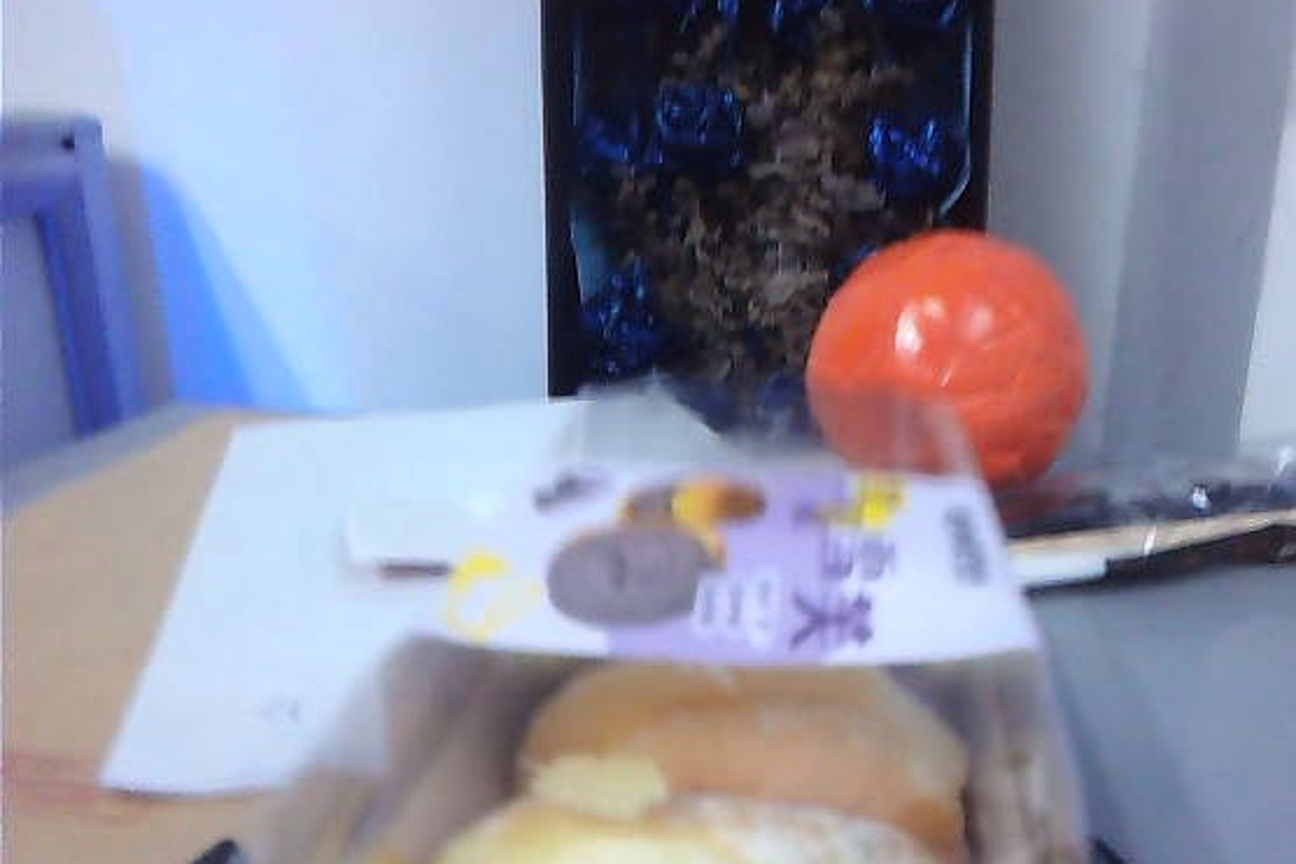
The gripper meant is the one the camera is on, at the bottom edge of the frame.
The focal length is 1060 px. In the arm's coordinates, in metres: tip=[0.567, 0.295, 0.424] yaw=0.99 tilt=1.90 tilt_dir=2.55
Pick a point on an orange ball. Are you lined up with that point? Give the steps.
Orange ball: at (956, 320)
Where the gripper would land if it went straight down: (660, 851)
Offset right in the picture ~ 0.056 m
Offset up in the picture ~ 0.188 m
Picture right, in the arm's axes = (cos(yaw), sin(yaw)) = (cos(0.99), sin(0.99)) = (0.549, 0.836)
Picture up, in the arm's axes = (-sin(yaw), cos(yaw)) = (-0.836, 0.549)
Move = offset right * picture right + offset up * picture up = 0.056 * (0.549, 0.836) + 0.188 * (-0.836, 0.549) = (-0.126, 0.150) m
Goal = tip + move = (0.567, 0.295) + (-0.126, 0.150) = (0.441, 0.445) m
Length of the move = sqrt((-0.126)**2 + 0.150**2) = 0.196 m
Lined up (within 0.02 m)? 0.196 >= 0.02, so no
